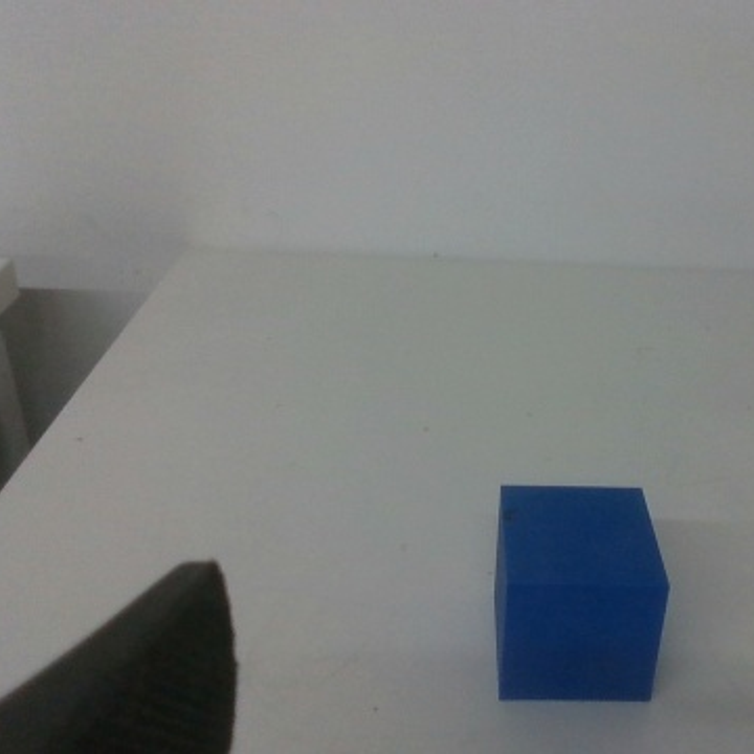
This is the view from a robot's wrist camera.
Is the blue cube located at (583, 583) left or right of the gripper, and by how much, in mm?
right 22 mm
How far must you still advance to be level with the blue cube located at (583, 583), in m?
0.142 m
